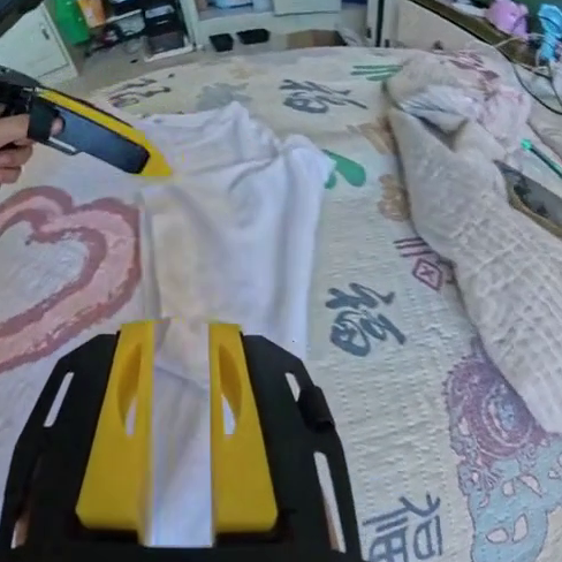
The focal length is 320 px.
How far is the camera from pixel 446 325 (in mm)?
231

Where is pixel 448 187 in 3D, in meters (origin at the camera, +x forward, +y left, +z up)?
(0.237, -0.131, 0.073)

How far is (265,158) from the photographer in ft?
0.998

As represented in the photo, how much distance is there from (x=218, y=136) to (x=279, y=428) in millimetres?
327

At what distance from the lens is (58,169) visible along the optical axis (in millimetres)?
308

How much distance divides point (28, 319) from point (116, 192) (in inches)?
5.83

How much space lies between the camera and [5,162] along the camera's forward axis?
0.566 ft

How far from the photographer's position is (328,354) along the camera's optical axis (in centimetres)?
21.1

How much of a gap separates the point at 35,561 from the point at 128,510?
0.021 meters

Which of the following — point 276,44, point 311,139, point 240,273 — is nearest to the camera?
point 240,273

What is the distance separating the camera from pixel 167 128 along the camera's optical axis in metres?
0.344

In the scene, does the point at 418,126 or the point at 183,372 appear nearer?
the point at 183,372

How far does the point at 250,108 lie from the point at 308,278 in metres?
0.245

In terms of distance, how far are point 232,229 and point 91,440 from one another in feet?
0.715

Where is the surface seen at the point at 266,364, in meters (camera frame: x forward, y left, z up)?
(0.094, 0.004, -0.024)

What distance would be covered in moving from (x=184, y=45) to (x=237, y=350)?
6.154 feet

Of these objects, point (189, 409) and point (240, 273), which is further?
point (240, 273)

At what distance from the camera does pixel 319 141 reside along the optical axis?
12.86 inches

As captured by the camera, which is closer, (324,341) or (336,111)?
(324,341)

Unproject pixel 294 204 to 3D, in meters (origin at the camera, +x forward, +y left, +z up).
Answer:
(0.282, -0.013, 0.066)

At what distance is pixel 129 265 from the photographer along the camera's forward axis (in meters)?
0.237

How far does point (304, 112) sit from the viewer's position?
36.4cm

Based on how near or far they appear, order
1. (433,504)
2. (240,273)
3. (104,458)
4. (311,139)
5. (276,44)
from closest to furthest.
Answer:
(104,458)
(433,504)
(240,273)
(311,139)
(276,44)
